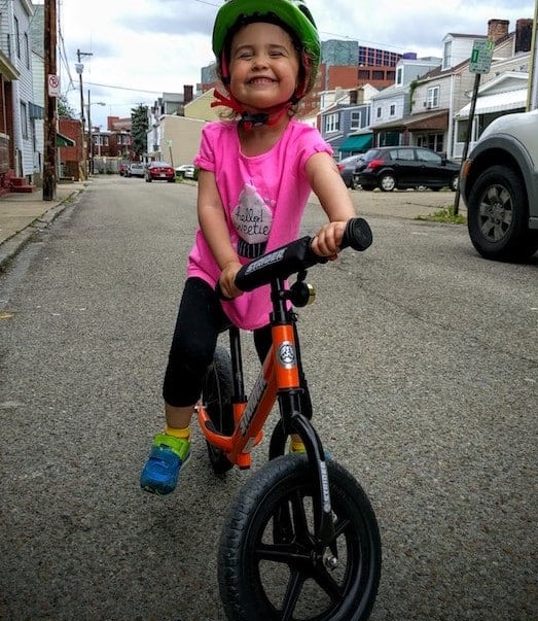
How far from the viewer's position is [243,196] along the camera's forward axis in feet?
6.94

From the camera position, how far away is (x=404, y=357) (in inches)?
162

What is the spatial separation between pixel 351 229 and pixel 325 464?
0.54 m

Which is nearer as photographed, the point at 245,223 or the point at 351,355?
the point at 245,223

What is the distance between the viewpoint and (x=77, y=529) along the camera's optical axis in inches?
87.2

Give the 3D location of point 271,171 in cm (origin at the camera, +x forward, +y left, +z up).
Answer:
(209, -1, 42)

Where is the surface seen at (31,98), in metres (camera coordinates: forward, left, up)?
(29.97, 10.45, 9.32)

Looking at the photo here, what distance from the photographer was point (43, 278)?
22.1 feet

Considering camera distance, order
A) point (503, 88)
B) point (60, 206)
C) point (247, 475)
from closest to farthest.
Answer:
point (247, 475) < point (60, 206) < point (503, 88)

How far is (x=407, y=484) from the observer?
2.55 metres

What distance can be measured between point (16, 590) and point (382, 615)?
3.33ft

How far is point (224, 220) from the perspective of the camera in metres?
2.15

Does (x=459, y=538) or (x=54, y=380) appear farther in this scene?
(x=54, y=380)

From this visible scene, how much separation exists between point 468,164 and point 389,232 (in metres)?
3.04

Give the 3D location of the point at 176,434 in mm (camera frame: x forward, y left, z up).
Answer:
(2177, 297, -396)

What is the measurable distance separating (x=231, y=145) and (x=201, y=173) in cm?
13

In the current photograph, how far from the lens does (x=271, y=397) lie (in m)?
1.86

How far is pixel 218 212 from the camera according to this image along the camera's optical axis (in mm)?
2150

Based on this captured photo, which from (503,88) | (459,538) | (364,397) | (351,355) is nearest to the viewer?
(459,538)

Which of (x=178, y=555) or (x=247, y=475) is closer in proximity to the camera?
(x=178, y=555)

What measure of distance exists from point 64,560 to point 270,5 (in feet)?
5.74

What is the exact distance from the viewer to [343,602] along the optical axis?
5.45 ft

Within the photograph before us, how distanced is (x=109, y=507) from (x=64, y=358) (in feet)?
6.09
